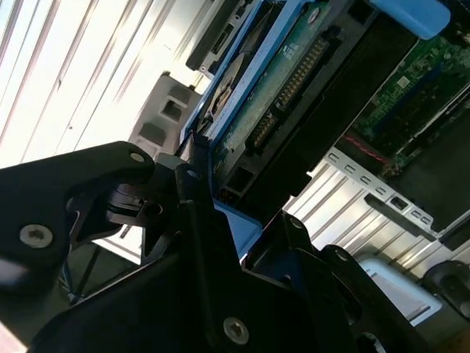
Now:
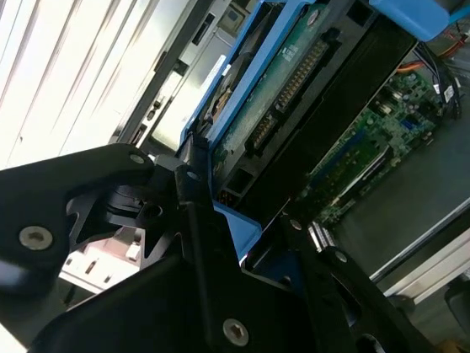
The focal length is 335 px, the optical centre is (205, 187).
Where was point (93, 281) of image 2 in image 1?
[129, 247]
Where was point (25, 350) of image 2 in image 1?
on the gripper
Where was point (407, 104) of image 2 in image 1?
out of view
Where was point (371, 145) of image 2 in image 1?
[453, 77]
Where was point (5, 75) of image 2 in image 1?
[47, 5]
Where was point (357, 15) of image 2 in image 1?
moved
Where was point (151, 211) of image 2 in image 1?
on the gripper
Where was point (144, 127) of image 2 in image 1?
[230, 28]
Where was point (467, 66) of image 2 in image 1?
out of view
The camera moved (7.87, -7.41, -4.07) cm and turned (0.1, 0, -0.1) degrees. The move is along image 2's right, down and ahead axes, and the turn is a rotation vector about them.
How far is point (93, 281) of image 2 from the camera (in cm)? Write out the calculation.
Match in image 1: (129, 247)
Lens distortion: small
With the camera's turn undone = (129, 247) rotated by (-0.1, 0, 0.1) degrees = (129, 247)
Disparity in x = 129 − 93 = 36 px
Pixels from centre = 129 − 205 = -76 px
Depth = (focal length × move right − pixels from centre × move ahead) ÷ disparity = (335 × 7.87 − (-76) × (-4.07)) ÷ 36 = (2636.45 − 309.32) ÷ 36 = 2327.13 ÷ 36 = 64.6 cm
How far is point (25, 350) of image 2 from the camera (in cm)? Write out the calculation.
Match in image 1: it moves with the camera, so can't triangulate
Depth ≈ 6.0 cm
